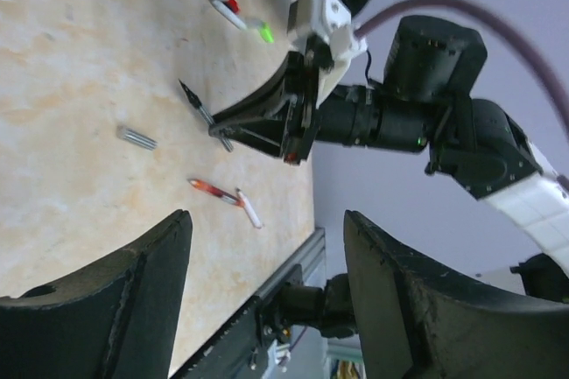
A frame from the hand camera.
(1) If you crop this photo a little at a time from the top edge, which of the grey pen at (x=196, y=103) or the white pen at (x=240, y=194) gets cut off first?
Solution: the grey pen
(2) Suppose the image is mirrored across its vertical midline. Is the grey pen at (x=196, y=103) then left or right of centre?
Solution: right
